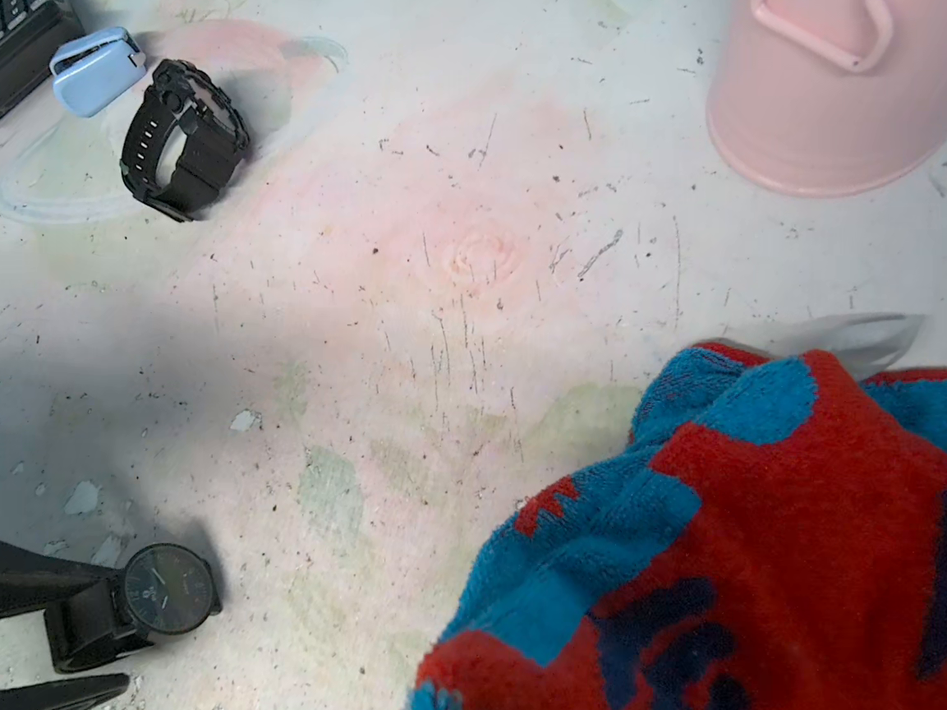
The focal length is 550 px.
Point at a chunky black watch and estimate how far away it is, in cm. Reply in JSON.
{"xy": [189, 108], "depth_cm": 29.5}
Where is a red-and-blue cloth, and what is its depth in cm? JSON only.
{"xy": [819, 584], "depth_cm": 15.8}
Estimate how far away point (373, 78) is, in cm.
32.9
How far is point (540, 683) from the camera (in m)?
0.096
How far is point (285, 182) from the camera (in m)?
0.324
